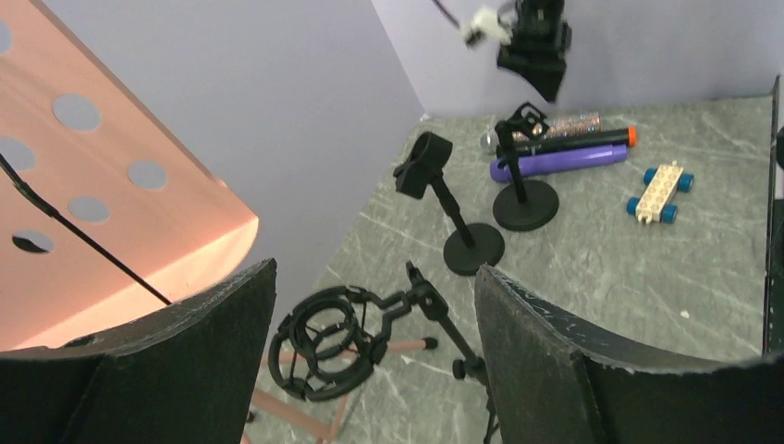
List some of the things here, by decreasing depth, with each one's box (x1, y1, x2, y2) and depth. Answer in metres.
glitter tube: [480, 112, 601, 154], 0.790 m
purple tube: [490, 145, 628, 183], 0.733 m
black microphone shock mount: [493, 103, 559, 232], 0.710 m
black microphone shock mount: [393, 132, 505, 276], 0.699 m
black round-base stand: [493, 179, 559, 232], 0.693 m
black round-base stand: [443, 223, 505, 276], 0.687 m
black tube: [496, 127, 636, 158], 0.687 m
toy car: [626, 161, 694, 224], 0.599 m
black tripod stand: [406, 262, 499, 444], 0.318 m
black microphone shock mount: [268, 262, 498, 444], 0.294 m
pink pegboard chair: [0, 0, 348, 442], 0.200 m

